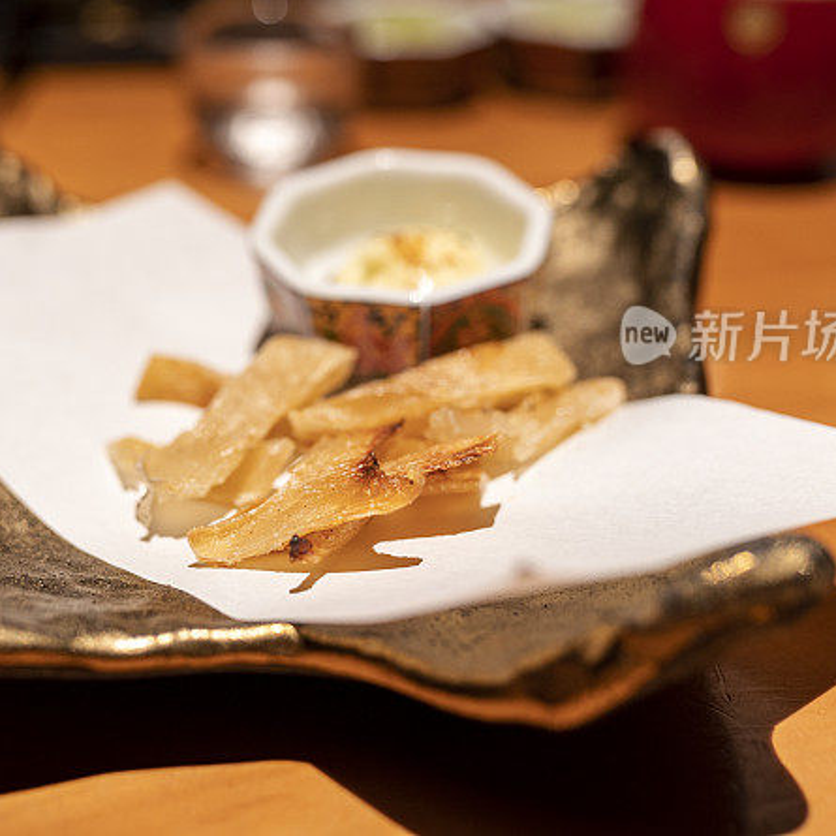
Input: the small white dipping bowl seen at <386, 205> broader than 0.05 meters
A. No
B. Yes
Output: B
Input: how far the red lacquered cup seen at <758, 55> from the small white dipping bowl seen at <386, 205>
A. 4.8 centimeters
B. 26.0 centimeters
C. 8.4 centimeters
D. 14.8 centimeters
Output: D
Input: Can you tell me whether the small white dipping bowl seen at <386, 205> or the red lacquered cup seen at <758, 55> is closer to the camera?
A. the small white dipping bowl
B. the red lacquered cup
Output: A
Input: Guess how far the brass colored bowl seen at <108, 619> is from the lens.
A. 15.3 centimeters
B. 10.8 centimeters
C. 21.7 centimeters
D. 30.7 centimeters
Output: D
